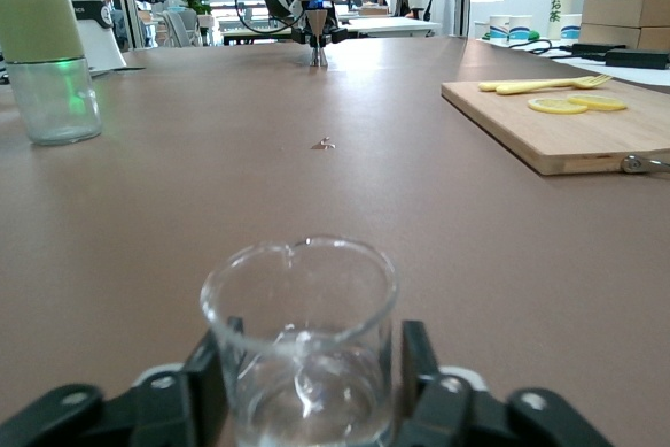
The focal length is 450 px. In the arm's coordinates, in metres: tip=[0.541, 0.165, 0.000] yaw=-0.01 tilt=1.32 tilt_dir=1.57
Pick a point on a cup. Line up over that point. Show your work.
Cup: pixel (296, 311)
Going straight down, the gripper lands at: (322, 340)
Gap right in the picture ≈ -0.011 m
Gap up in the picture ≈ 0.014 m
Picture right, in the arm's axes = (cos(yaw), sin(yaw)) = (cos(-0.01), sin(-0.01)) = (1.000, -0.010)
Picture up, in the arm's axes = (-sin(yaw), cos(yaw)) = (0.010, 1.000)
Move = gap right · picture right + gap up · picture up = -0.011 · (1.000, -0.010) + 0.014 · (0.010, 1.000) = (-0.011, 0.014) m
New position = tip + move = (0.541, 0.165) + (-0.011, 0.014) = (0.530, 0.179) m
Length of the move = √((-0.011)² + 0.014²) = 0.018 m
Already lined up (within 0.02 m)? 0.018 < 0.02, so yes
